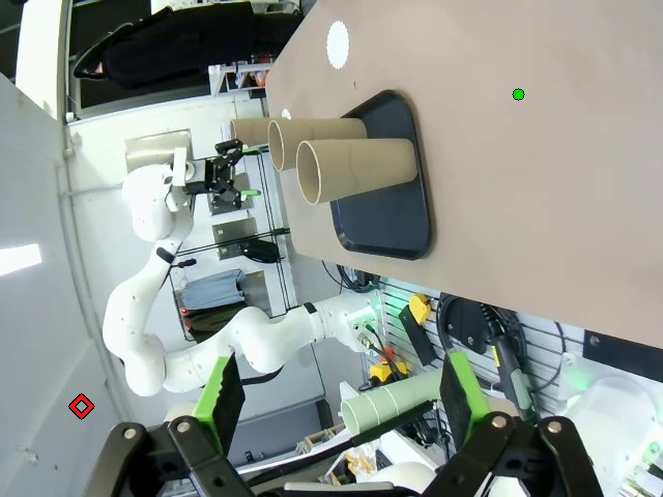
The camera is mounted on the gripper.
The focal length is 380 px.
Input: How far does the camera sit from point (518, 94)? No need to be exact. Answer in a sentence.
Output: It's roughly 1 ft from the lens.
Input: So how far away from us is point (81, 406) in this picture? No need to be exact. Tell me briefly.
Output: Somewhere near 9 ft.
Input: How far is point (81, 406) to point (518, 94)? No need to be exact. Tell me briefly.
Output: Roughly 12 ft in a straight line.
